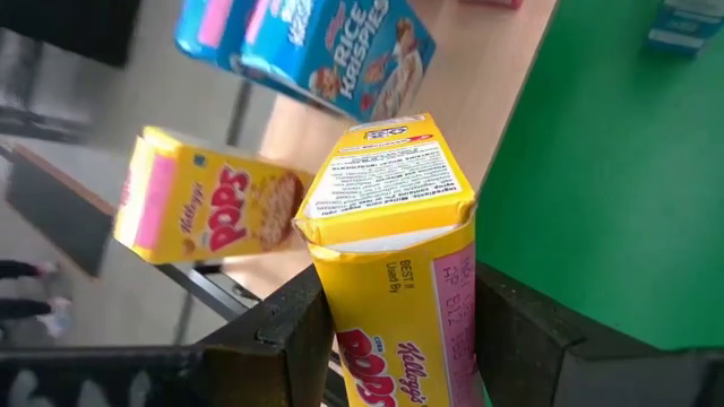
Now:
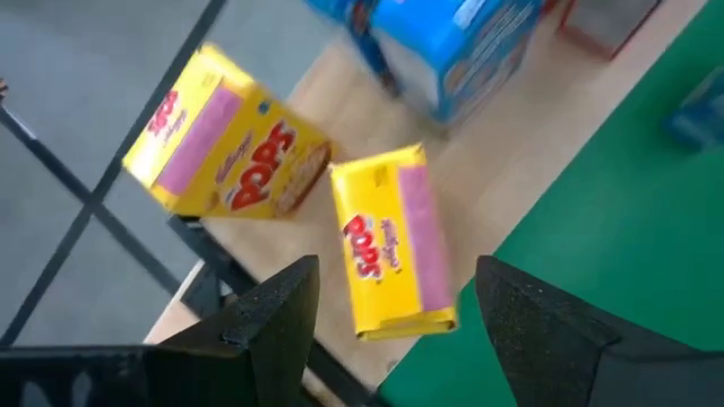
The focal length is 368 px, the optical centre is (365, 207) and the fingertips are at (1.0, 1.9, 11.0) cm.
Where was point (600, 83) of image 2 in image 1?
[513, 31]
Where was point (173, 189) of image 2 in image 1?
[144, 244]
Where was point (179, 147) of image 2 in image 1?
[142, 211]
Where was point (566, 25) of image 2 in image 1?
out of view
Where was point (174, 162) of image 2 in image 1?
[142, 223]
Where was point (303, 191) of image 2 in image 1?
[287, 221]
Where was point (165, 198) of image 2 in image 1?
[141, 253]
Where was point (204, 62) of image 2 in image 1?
[145, 141]
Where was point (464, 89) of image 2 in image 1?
[358, 90]
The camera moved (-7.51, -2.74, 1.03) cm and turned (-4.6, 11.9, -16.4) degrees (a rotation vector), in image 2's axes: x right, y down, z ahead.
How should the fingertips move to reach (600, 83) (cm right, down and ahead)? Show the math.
Match in image 1: (513, 31)
Lens distortion: small
Corrected for the turn = (513, 31) rotated by (4.6, -11.9, 16.4) degrees = (480, 45)
Shift in x = 480 − 600 = -120 px
Pixels from centre = 480 − 365 = 115 px
Depth = (focal length × move right − pixels from centre × move ahead) / shift = (368 × (-7.51) − 115 × 1.03) / (-120) = (-2763.68 − 118.45) / (-120) = -2882.13 / (-120) = 24.0 cm
Right of the camera ≈ 15.5 cm
Down from the camera ≈ -8.2 cm
Offset = (right, down, depth) − fingertips = (15.5, -8.2, 24.0) − (1.0, 1.9, 11.0) = (14.5, -10.1, 13.0) cm
If I closed now, would that point be between the fingertips? no
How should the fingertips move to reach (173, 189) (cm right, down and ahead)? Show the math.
Match in image 1: (144, 244)
Lens distortion: small
Corrected for the turn = (144, 244) rotated by (4.6, -11.9, 16.4) degrees = (26, 131)
Shift in x = 26 − 173 = -147 px
Pixels from centre = 26 − 365 = -339 px
Depth = (focal length × move right − pixels from centre × move ahead) / shift = (368 × (-7.51) − (-339) × 1.03) / (-147) = (-2763.68 − (-349.17)) / (-147) = -2414.51 / (-147) = 16.4 cm
Right of the camera = (x − centre x) × depth / focal length = (173 − 365) × 16.4 / 368 = -8.6 cm
Down from the camera = (y − centre y) × depth / focal length = (189 − 207) × 16.4 / 368 = -0.8 cm
Offset = (right, down, depth) − fingertips = (-8.6, -0.8, 16.4) − (1.0, 1.9, 11.0) = (-9.6, -2.7, 5.4) cm
If I closed now, would that point be between the fingertips? no
